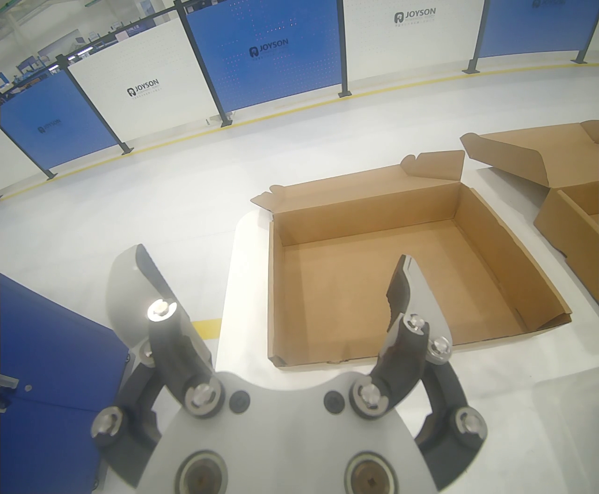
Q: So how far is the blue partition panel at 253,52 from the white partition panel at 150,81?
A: ~125.8 centimeters
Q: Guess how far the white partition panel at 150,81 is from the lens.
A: ~247.2 centimeters
